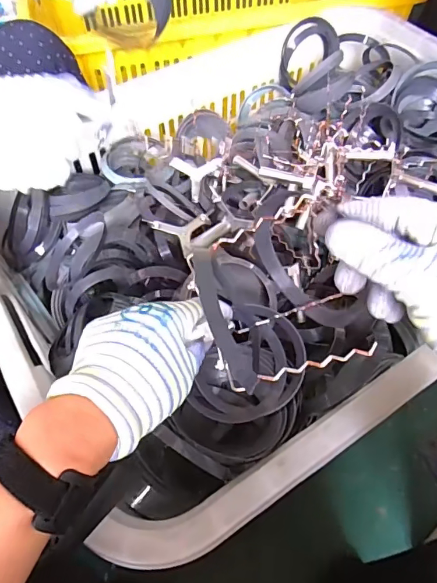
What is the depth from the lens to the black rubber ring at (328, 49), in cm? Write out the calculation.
Opposite edges: (279, 82), (336, 32)
Actual size parallel to the image plane ≈ 13.4 cm
Size in pixels = √((336 - 279)² + (82 - 32)²) = 76 px
Focal length ≈ 450 px
Distance from the camera = focal length · actual size / size in pixels = 450 · 13.4 / 76 = 79.3 cm
